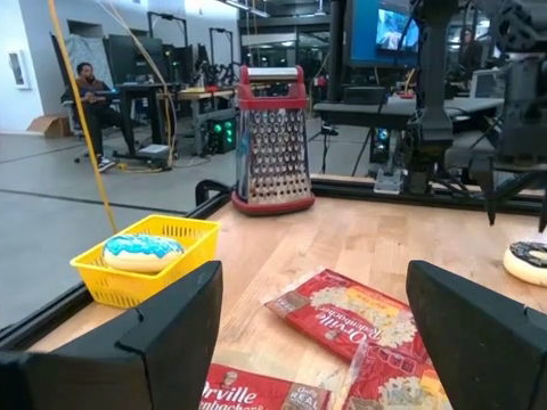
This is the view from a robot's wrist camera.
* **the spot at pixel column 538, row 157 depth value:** 17.1 in.
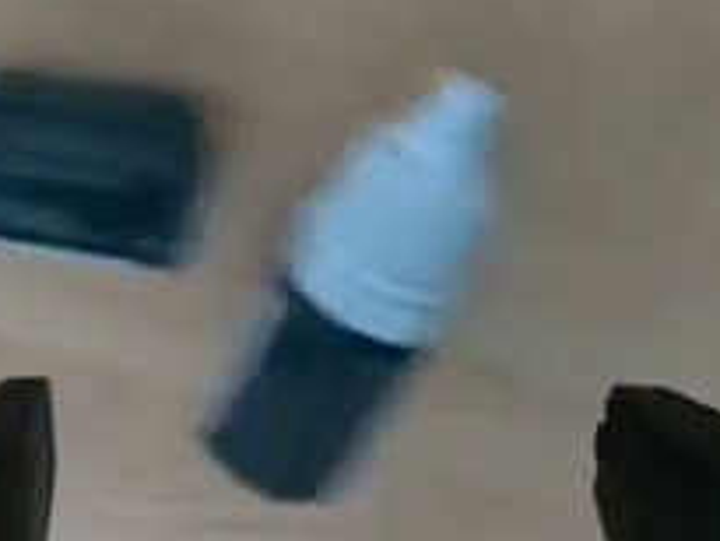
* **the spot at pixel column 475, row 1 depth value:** 4.7 in.
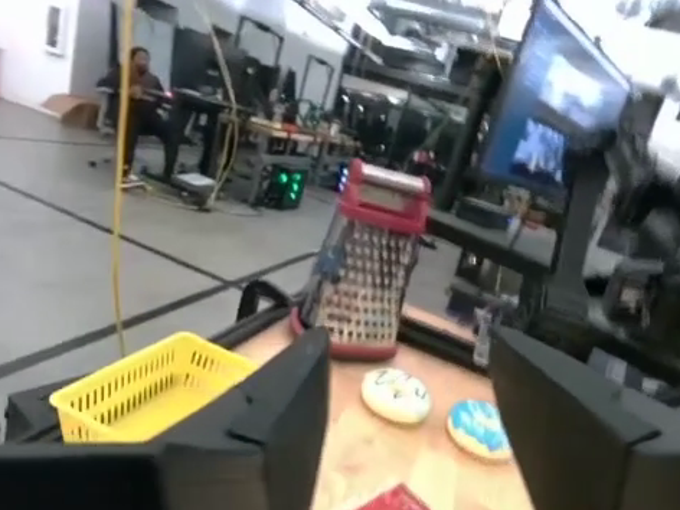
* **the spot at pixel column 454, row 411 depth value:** 20.7 in.
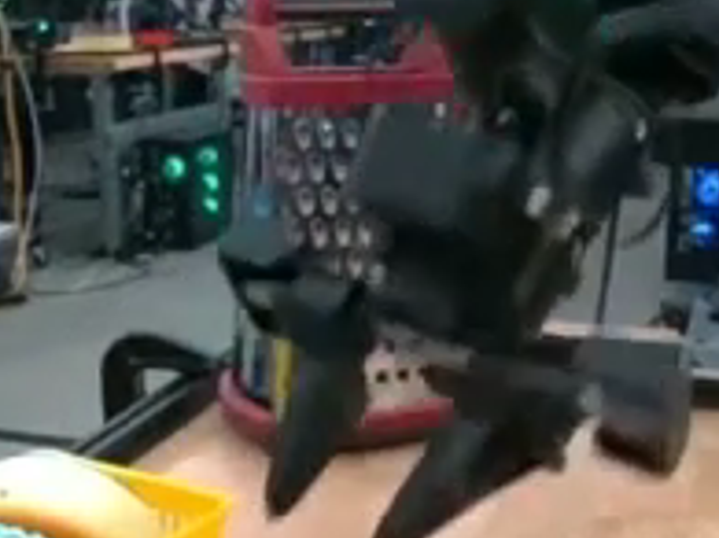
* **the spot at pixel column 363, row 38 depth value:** 25.8 in.
